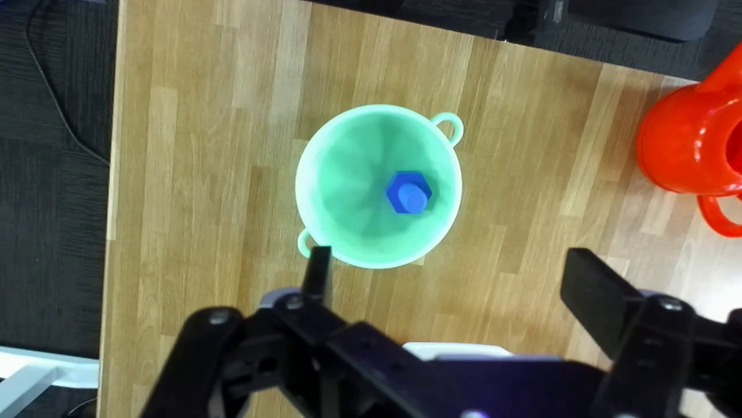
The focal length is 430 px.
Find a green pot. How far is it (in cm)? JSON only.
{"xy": [348, 191], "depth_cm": 45.7}
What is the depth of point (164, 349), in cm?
48.6
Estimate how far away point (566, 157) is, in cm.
45.1
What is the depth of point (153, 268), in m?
0.467
